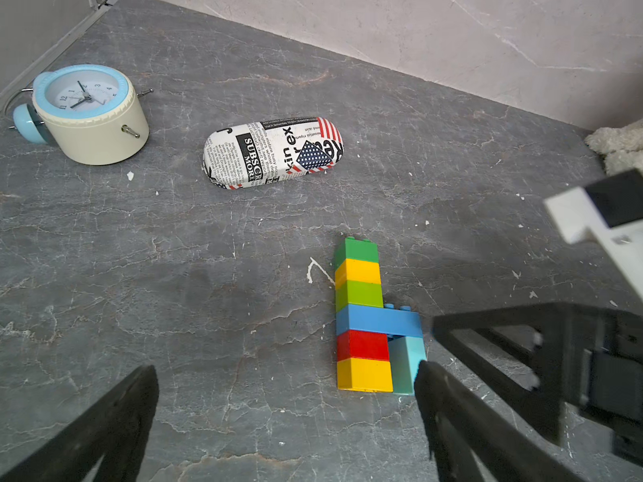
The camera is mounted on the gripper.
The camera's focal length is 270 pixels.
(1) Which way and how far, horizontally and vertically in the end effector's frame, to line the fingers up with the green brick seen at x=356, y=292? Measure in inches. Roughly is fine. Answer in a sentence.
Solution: The sideways and vertical offset from the gripper's axis to the green brick seen at x=356, y=292 is 2 in right and 2 in down.
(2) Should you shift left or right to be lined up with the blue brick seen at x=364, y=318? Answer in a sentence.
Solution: With the gripper as reference, the blue brick seen at x=364, y=318 sits to the right.
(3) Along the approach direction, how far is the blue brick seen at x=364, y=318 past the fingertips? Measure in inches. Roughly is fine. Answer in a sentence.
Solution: The blue brick seen at x=364, y=318 lies ahead of the gripper tips, along the gripper axis, by 4 in.
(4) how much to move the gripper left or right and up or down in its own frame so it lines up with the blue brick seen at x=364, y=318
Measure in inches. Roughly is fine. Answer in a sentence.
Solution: Aligning the claw with the blue brick seen at x=364, y=318 in the gripper's own frame takes 2 in right and 3 in down.
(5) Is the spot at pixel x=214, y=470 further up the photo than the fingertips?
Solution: No.
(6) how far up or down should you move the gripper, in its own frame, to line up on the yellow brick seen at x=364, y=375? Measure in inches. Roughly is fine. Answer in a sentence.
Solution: The up/down move of the end effector in its own frame that lines it up with the yellow brick seen at x=364, y=375 is 4 in down.
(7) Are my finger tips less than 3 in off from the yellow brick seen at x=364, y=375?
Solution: No
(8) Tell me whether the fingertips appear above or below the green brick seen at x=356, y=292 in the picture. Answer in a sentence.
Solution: In the picture, the fingertips are below the green brick seen at x=356, y=292.
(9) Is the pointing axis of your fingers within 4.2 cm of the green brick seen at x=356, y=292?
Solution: No
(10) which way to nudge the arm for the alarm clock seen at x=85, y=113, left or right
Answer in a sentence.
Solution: Measured against the claw, the alarm clock seen at x=85, y=113 lies left.
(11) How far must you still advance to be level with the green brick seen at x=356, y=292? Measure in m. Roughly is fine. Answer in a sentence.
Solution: Only counting the approach direction, the green brick seen at x=356, y=292 is forward of the fingertip plane by 0.12 m.
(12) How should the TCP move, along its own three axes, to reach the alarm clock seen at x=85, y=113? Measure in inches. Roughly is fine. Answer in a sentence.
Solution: Measured from the fingertips in the end effector's frame, the alarm clock seen at x=85, y=113 lies 7 in left, 3 in up and 8 in forward.
